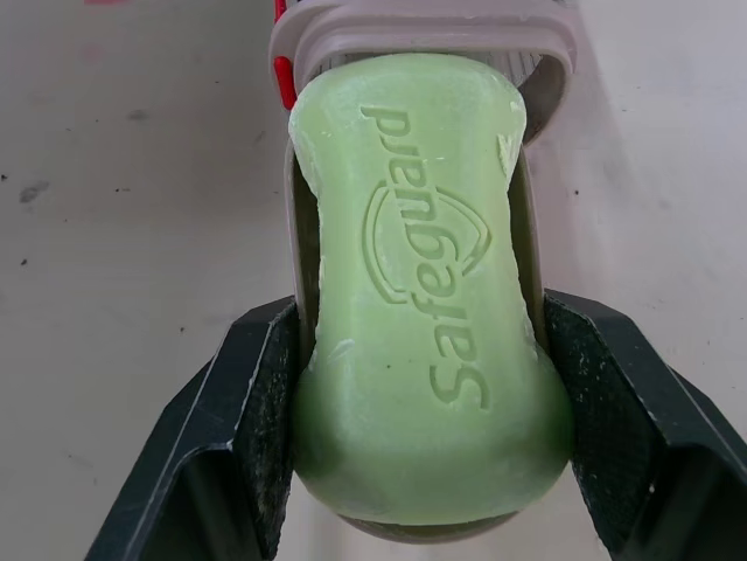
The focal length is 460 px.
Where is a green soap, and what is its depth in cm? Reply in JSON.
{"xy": [432, 411], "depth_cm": 6.9}
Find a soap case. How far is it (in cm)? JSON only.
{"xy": [522, 37], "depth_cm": 9.2}
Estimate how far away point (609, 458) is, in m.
0.066
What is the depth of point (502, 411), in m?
0.070
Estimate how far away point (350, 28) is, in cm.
9.0
